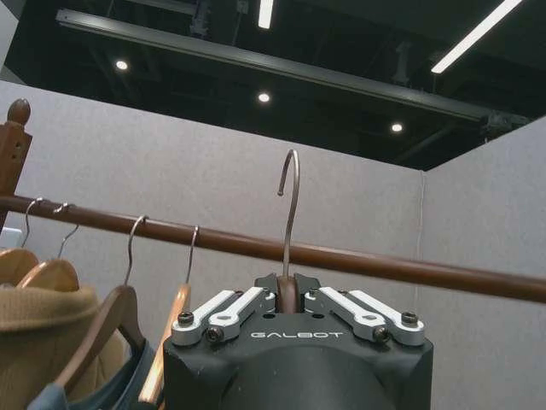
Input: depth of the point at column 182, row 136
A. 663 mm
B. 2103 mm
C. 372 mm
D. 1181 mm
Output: B.
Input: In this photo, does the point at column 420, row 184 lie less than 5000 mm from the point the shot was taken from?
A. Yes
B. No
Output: A.
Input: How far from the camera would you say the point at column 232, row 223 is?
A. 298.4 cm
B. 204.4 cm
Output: B.
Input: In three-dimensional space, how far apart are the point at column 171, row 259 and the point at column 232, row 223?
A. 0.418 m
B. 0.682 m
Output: A.
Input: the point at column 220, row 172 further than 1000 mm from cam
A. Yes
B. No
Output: A.
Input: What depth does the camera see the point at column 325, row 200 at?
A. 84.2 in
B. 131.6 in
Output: A.
